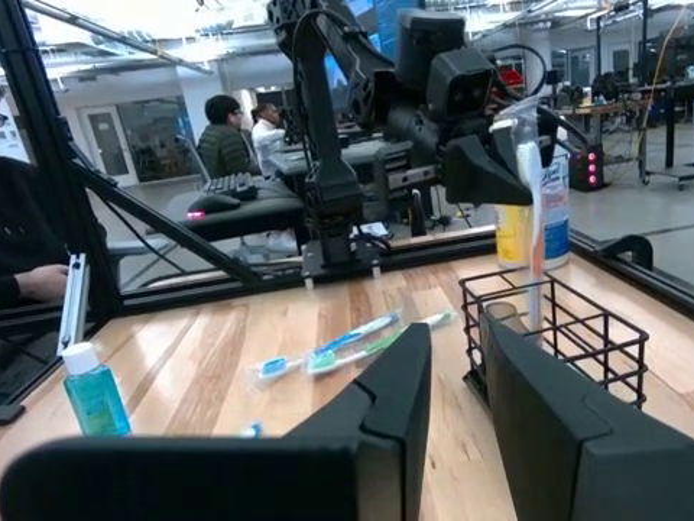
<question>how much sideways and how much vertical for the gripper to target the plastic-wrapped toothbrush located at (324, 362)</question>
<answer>left 107 millimetres, then down 221 millimetres</answer>
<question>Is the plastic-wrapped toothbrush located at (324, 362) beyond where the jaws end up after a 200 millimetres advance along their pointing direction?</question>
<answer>yes</answer>
